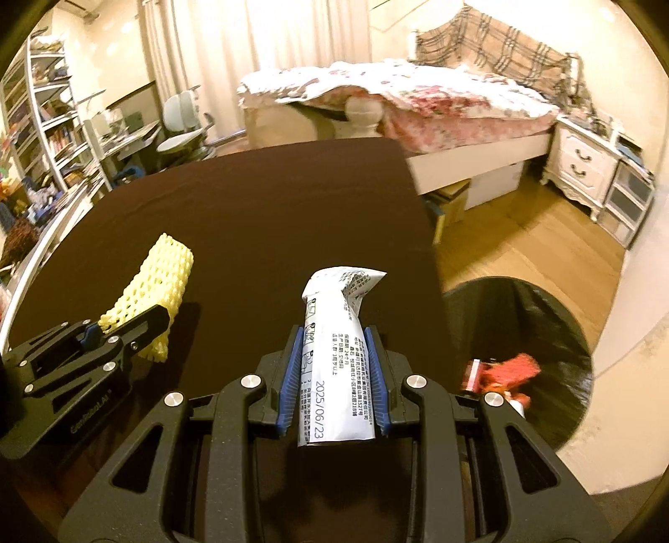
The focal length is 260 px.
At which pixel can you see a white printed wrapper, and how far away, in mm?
[336,359], 93 mm

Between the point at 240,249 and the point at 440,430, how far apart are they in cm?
21.9

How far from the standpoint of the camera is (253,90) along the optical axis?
128.3 centimetres

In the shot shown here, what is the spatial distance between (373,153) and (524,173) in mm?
1679

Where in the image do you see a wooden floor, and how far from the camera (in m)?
(523, 246), 0.969 m

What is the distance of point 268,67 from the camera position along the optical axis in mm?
1971

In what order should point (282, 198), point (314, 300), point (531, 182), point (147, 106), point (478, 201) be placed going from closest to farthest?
point (314, 300), point (282, 198), point (478, 201), point (531, 182), point (147, 106)

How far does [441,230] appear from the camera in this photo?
983 mm

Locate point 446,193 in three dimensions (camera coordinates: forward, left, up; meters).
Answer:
(0.918, -0.440, 0.303)

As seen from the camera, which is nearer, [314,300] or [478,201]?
[314,300]

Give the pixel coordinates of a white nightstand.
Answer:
[585,167]

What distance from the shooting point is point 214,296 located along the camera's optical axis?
0.634 ft

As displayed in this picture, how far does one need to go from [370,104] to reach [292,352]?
23.86 inches

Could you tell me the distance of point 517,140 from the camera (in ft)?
3.092

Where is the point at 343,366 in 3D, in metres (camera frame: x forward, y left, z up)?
(0.091, -0.003, -0.036)

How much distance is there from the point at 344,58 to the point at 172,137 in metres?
2.079

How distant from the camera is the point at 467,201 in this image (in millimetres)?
1088

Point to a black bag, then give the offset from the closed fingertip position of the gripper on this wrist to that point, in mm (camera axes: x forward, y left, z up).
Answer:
(540, 326), offset (151, -296, -45)

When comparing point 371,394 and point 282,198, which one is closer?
point 371,394

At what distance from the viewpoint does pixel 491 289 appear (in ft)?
1.067

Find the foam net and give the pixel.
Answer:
(160,278)

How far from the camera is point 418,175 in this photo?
0.799 meters

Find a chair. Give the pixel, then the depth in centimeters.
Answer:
(184, 125), 177.9 centimeters
